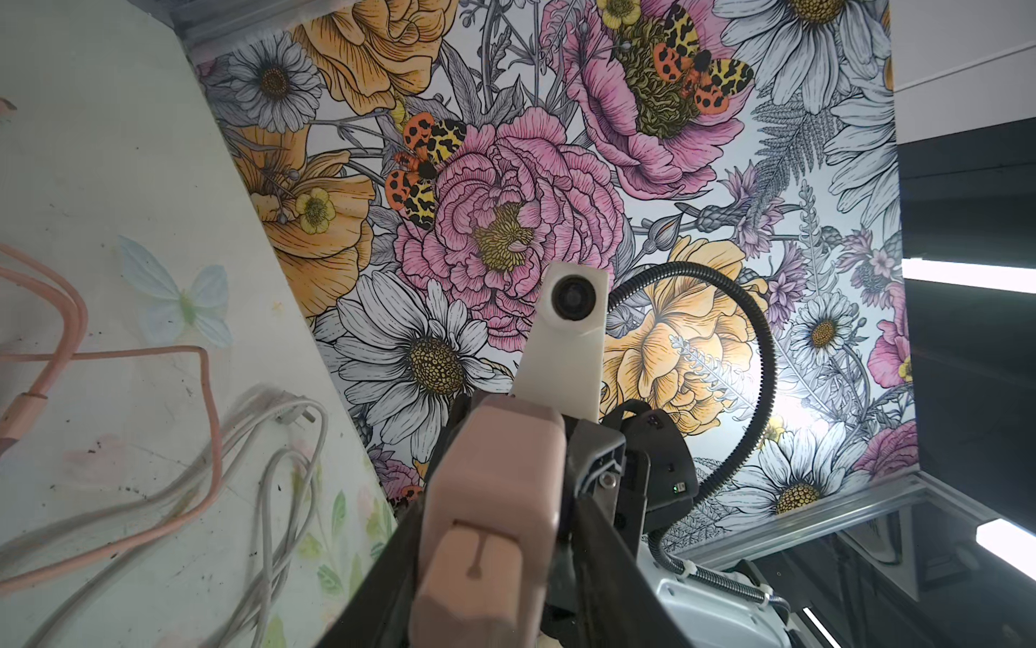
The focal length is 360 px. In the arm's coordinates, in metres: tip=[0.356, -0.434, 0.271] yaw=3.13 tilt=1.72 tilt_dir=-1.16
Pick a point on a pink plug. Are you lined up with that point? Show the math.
Pink plug: at (492, 493)
Going straight down, the gripper lands: left of the image
Offset right in the image ≈ -0.015 m (measured in the arm's xy plane; from this camera angle, the point appears right of the landing spot)
Offset up in the image ≈ -0.015 m
Image right, in the arm's axes = (cos(yaw), sin(yaw)) = (cos(3.13), sin(3.13)) = (-1.000, 0.012)
Image up, in the arm's axes = (-sin(yaw), cos(yaw)) = (-0.012, -1.000)
Move = offset right * image right + offset up * image up = -0.015 * (-1.000, 0.012) + (-0.015) * (-0.012, -1.000) = (0.015, 0.015) m
Target = tip + move = (0.356, -0.434) + (0.015, 0.015) = (0.371, -0.419) m
Length of the move = sqrt(0.015^2 + 0.015^2) = 0.021 m
Lined up (within 0.02 m)? 0.021 >= 0.02, so no
